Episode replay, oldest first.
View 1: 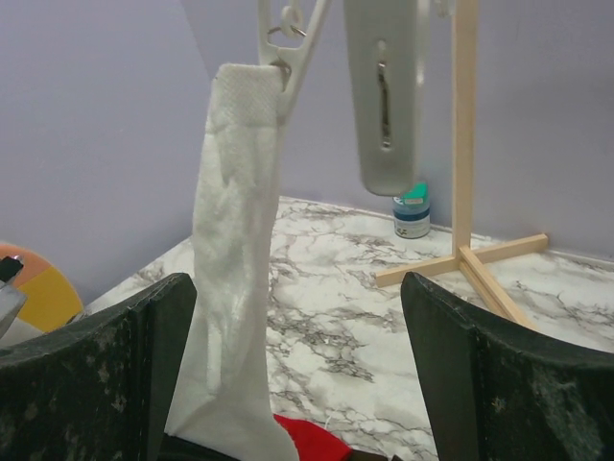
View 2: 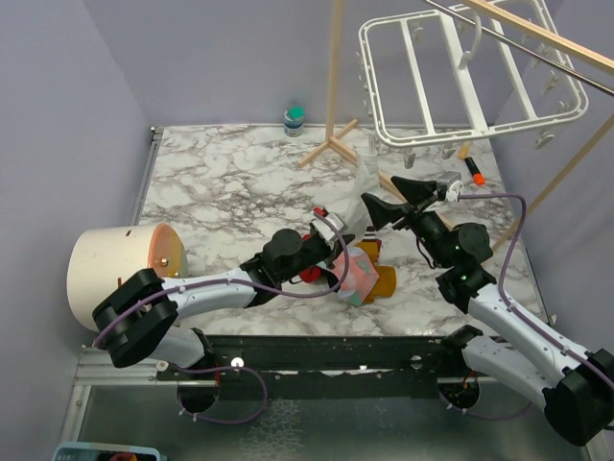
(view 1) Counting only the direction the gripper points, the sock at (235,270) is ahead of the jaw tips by 2cm.
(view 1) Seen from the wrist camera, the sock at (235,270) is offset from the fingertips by 3cm left.
